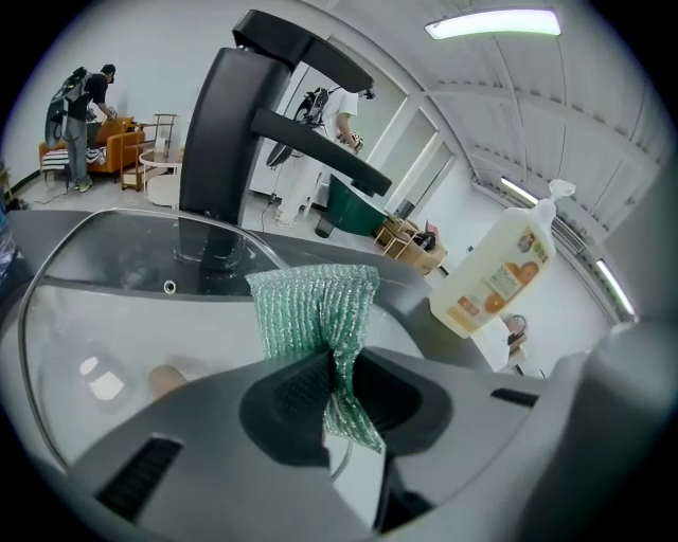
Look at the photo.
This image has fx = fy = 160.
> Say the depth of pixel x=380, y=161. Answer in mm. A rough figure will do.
2529 mm
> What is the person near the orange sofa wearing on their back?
A backpack
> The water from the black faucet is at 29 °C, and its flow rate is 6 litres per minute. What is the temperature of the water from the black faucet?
The water from the black faucet is at 29 °C.
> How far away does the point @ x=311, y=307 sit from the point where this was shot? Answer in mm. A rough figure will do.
95 mm
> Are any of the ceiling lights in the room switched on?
Yes, the ceiling lights are on.
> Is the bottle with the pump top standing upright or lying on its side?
The bottle is standing upright.
